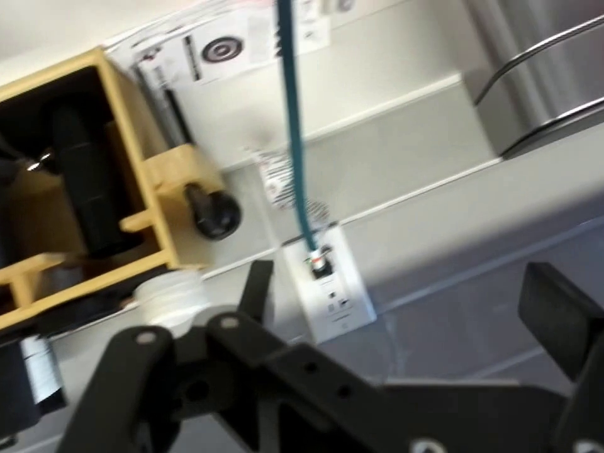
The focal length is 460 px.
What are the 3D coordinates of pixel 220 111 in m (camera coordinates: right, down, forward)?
(-0.090, -0.127, 0.512)

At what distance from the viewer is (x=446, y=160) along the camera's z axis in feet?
1.662

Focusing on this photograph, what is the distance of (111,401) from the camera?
3.46 inches

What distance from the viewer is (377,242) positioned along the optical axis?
0.503 meters

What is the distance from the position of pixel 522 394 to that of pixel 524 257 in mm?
447

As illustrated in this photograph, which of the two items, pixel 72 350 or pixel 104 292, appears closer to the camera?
pixel 104 292

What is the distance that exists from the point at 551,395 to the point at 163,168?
13.54 inches

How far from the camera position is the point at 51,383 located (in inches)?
16.71

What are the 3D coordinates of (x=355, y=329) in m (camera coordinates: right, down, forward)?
(0.057, 0.111, 0.496)

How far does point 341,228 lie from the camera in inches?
19.91

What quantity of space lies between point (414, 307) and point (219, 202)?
0.234 meters

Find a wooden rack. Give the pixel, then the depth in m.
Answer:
(178, 169), 0.384 m

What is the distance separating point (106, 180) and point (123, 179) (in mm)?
21

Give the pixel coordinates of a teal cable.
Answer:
[294,113]

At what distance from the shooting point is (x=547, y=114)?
0.292 meters

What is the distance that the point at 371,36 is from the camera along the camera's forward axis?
513 millimetres

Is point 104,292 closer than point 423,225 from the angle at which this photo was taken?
Yes

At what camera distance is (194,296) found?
1.388 feet

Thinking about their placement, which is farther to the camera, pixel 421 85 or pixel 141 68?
pixel 421 85
